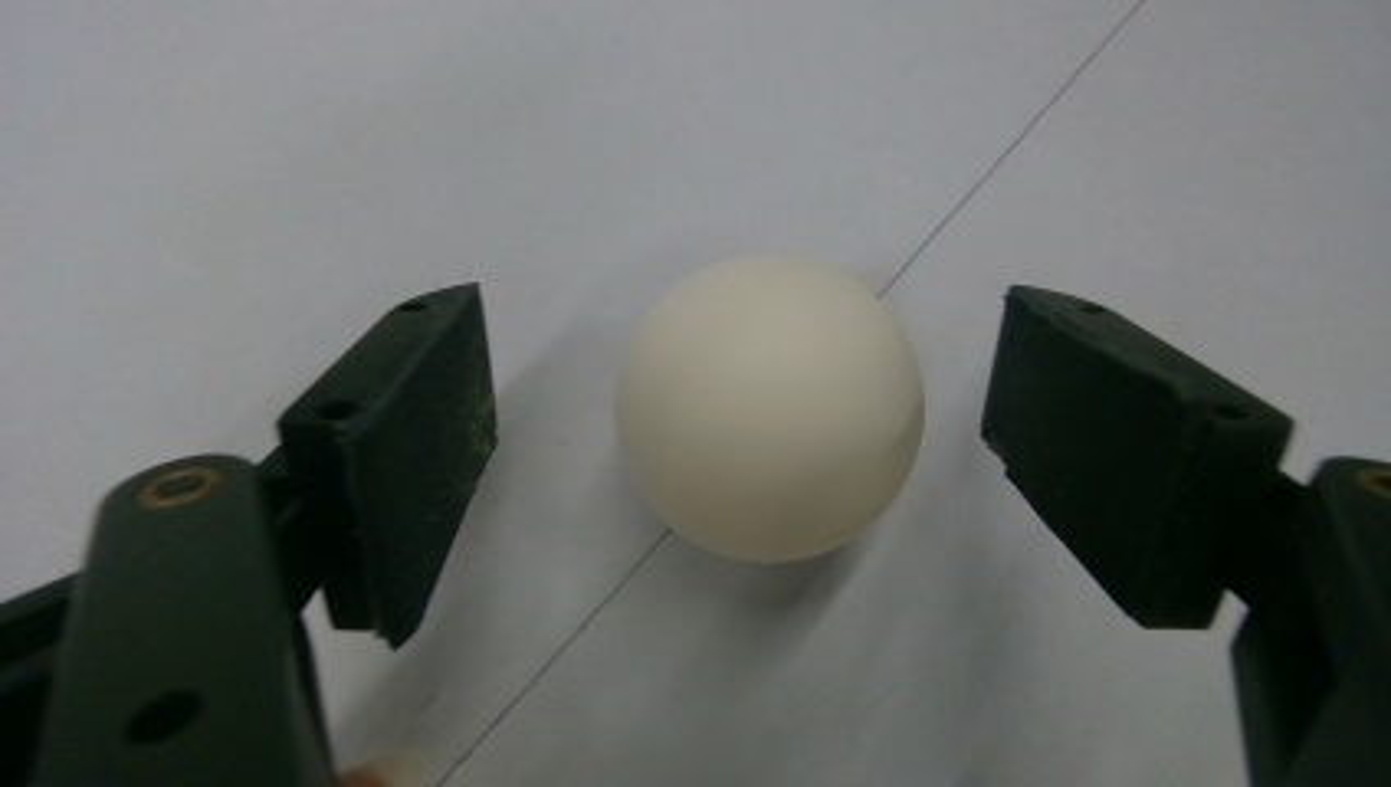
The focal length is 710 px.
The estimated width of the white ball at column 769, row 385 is 4 centimeters.
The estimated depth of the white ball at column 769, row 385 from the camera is 8 centimeters.
